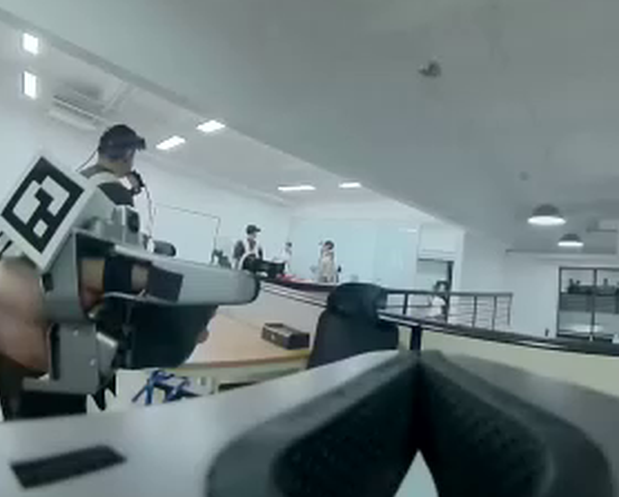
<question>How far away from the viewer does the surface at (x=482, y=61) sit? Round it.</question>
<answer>I'd estimate 2.89 metres.</answer>
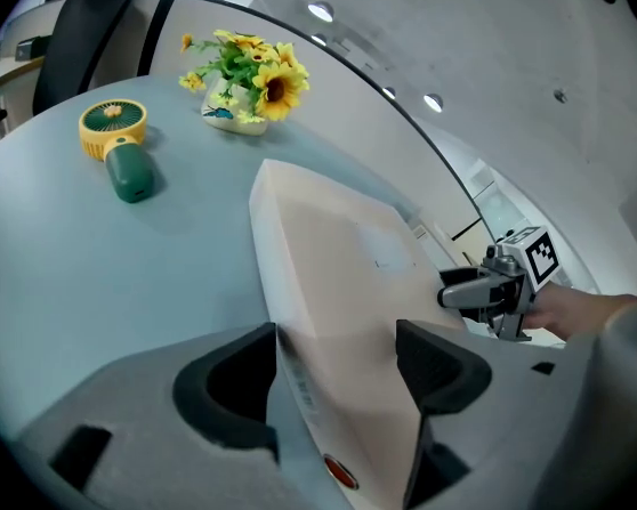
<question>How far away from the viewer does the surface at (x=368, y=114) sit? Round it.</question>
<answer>I'd estimate 0.45 metres.</answer>
